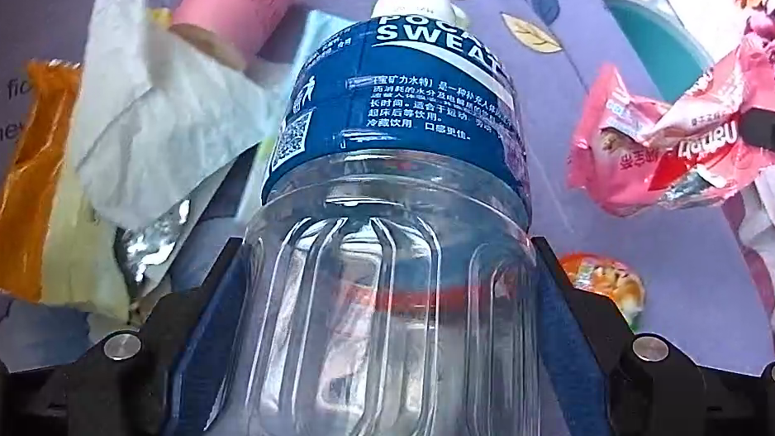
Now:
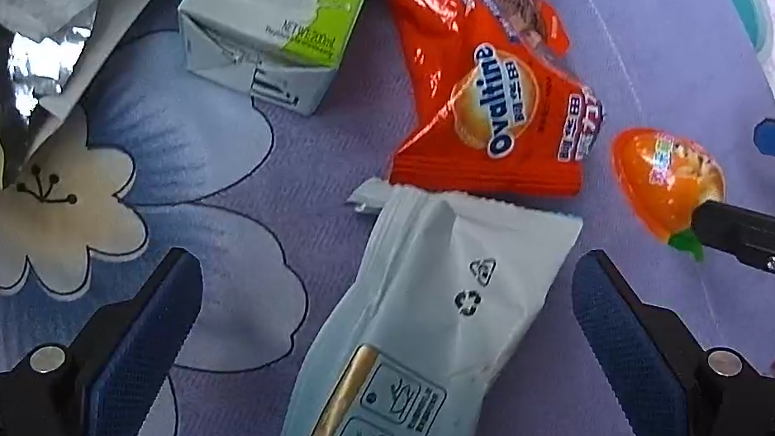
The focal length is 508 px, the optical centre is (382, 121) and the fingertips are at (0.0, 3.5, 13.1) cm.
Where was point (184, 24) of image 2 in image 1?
[232, 213]
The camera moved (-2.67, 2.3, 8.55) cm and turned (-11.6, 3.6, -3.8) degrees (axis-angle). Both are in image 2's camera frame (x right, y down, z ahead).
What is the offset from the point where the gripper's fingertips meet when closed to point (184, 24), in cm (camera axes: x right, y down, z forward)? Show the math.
In image 1: (232, 213)
Lens distortion: too large to triangulate
Depth by eye ≈ 13.7 cm
Right of the camera ≈ -5.7 cm
Down from the camera ≈ -2.8 cm
Offset = (right, down, depth) - fingertips = (-5.7, -2.8, 13.7) - (0.0, 3.5, 13.1) = (-5.7, -6.3, 0.6) cm
Between the fingers? no
